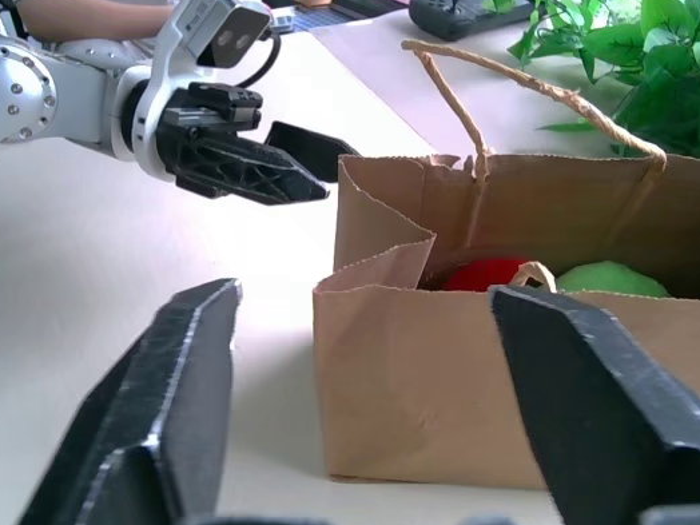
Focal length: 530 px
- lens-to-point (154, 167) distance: 297mm
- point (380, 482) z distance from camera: 258mm
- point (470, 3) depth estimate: 745mm
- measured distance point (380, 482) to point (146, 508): 215mm
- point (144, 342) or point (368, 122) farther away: Point (368, 122)
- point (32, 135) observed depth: 287mm
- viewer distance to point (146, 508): 61mm
